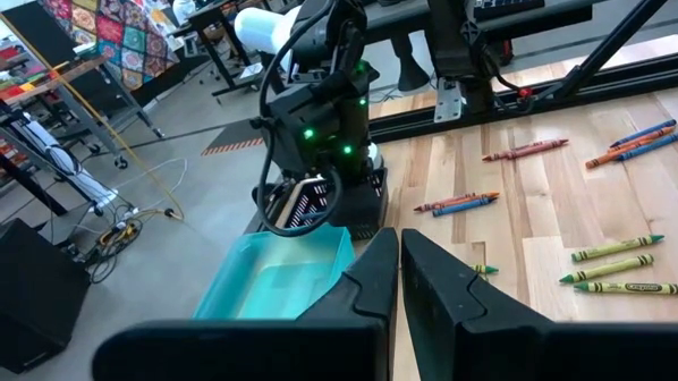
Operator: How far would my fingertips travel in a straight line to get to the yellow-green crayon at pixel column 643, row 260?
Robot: around 15.0 inches
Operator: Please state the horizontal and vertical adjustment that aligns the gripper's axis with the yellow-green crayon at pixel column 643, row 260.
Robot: right: 10.7 inches, down: 5.8 inches
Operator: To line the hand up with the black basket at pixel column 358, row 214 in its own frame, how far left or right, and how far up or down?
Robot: left: 0.8 inches, down: 6.2 inches
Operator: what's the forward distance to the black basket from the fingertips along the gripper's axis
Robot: around 13.9 inches
